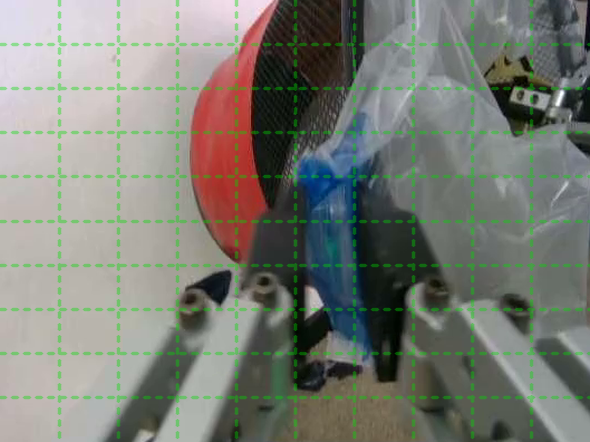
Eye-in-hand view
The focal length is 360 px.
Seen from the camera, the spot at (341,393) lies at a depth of 23 inches.
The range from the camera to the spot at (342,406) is 23 inches.
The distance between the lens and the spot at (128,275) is 17 inches.
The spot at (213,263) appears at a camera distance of 19 inches.
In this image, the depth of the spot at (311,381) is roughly 24 inches.
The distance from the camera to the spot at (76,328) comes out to 16 inches.
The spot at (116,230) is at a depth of 16 inches.
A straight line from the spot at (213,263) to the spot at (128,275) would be 4 inches long.
